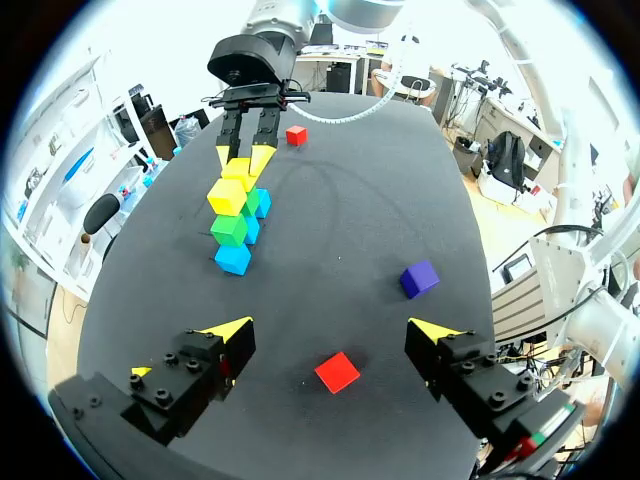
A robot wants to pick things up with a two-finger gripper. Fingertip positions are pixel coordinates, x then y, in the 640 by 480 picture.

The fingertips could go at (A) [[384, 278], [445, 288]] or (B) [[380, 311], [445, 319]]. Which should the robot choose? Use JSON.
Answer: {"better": "A", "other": "misses"}

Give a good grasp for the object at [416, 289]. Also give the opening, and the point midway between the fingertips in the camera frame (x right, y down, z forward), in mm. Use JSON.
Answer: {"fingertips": [[405, 264], [427, 303]], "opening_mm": 56, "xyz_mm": [102, 46, 232]}

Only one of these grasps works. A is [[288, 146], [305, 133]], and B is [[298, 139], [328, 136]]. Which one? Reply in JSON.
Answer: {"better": "A", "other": "finger_hits_object"}

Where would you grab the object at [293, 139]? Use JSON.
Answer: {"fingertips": [[282, 140], [311, 137]]}

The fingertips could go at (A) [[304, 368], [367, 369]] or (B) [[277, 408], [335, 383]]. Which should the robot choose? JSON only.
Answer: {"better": "A", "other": "finger_hits_object"}

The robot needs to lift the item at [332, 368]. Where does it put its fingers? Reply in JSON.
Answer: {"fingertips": [[314, 386], [357, 356]]}

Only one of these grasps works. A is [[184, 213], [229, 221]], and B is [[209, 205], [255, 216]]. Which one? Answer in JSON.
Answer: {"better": "B", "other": "finger_hits_object"}

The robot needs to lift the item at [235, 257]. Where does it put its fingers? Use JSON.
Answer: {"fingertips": [[208, 213], [270, 185]]}

